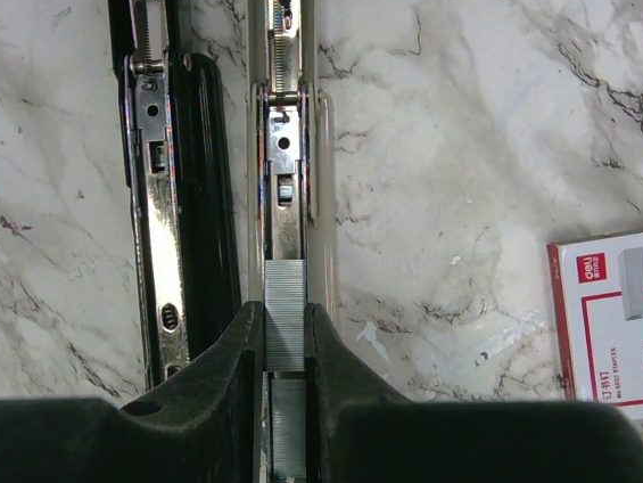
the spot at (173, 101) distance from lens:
16.4 cm.
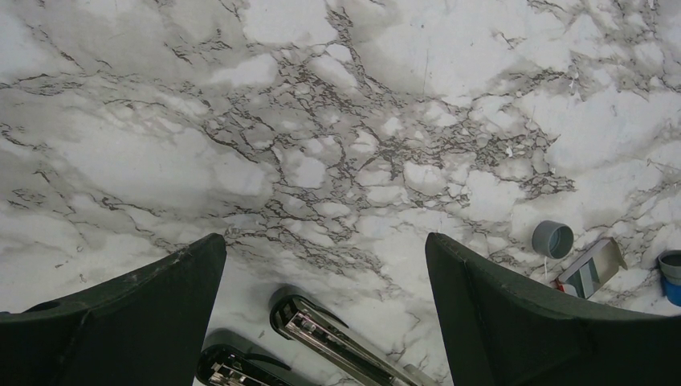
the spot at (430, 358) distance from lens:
29.6 cm.
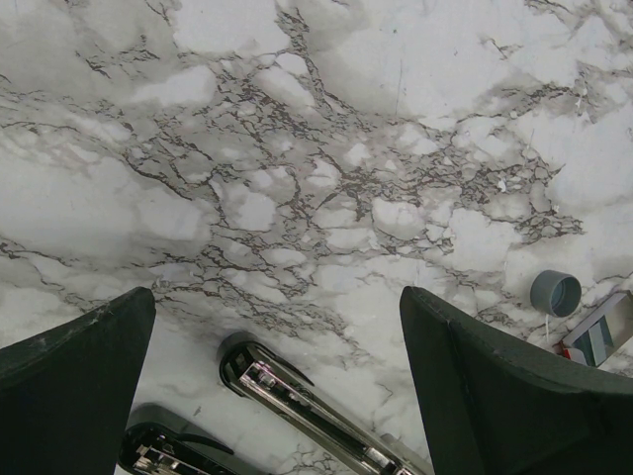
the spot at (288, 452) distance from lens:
26.4 cm.
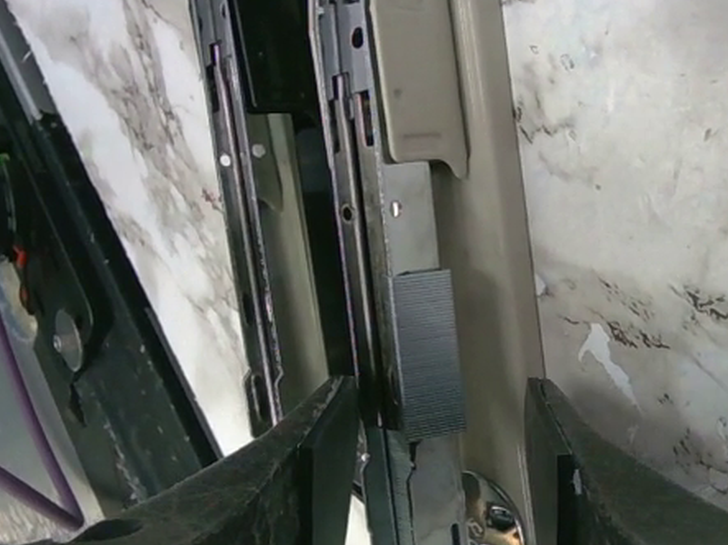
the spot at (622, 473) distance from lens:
8.6 cm.
